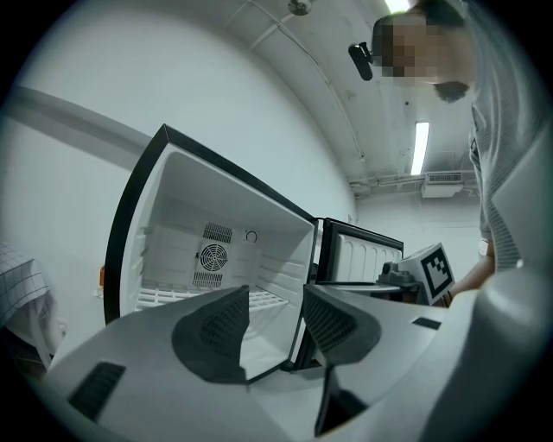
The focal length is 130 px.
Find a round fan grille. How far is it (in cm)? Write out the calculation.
Location: (211, 256)
Edges: (203, 267), (223, 247)
Apparent size = sqrt((223 - 203)**2 + (267 - 247)**2) = 28 px
True size ~ 8.4 cm
Distance from the camera = focal length * true size / apparent size = 130 * 8.4 / 28 = 39.0 cm
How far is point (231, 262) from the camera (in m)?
0.412
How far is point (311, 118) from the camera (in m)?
1.690
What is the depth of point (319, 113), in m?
1.638
